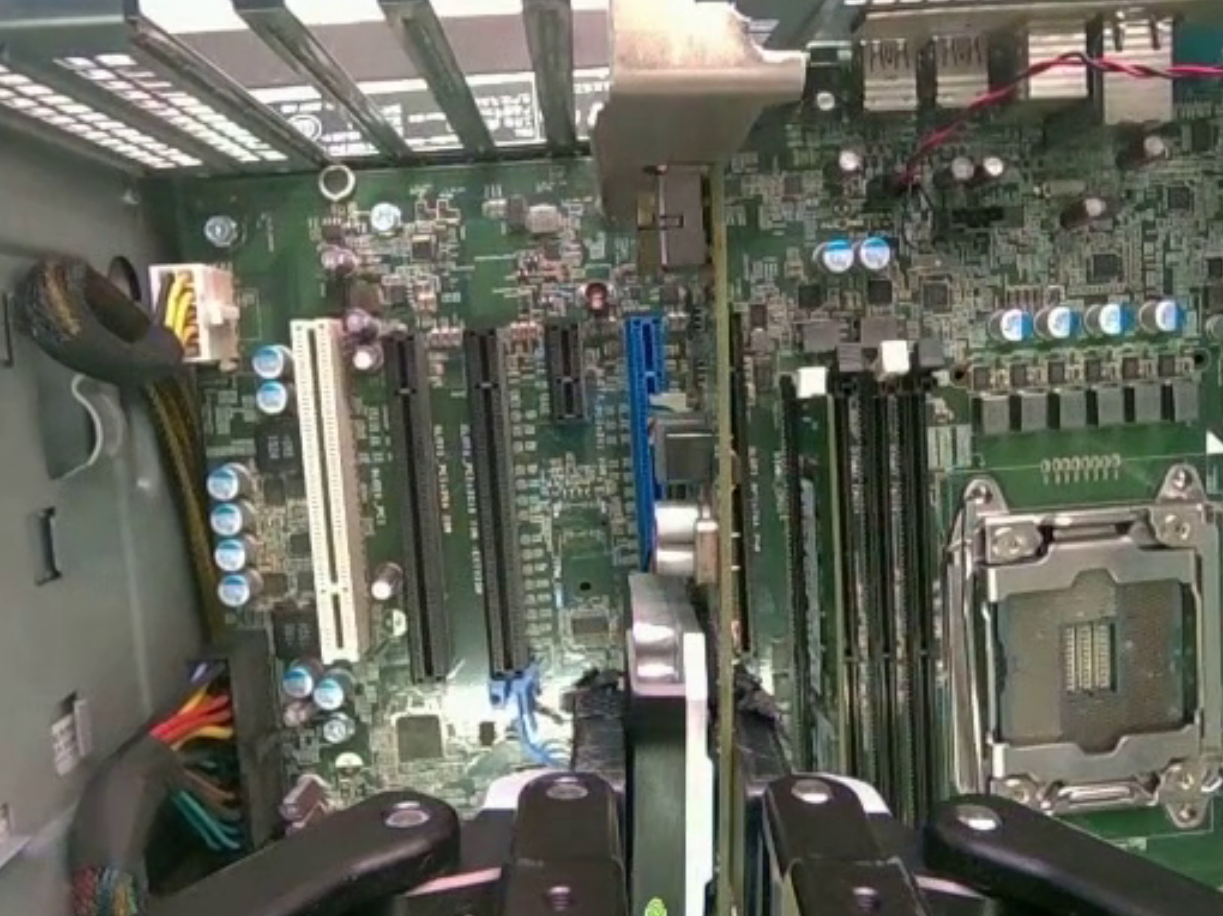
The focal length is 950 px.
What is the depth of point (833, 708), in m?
0.25
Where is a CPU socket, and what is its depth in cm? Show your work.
Location: (1094, 631)
Opposite edges: (1080, 509), (1094, 808)
Apparent span = sqrt((1094 - 1080)^2 + (808 - 509)^2) = 299 px
Physical span ≈ 8.4 cm
Depth = focal length * physical span / apparent span = 950 * 8.4 / 299 = 26.7 cm
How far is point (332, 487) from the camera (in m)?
0.23
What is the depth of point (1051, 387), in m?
0.25
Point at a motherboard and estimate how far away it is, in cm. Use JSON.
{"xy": [1063, 380], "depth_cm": 25.0}
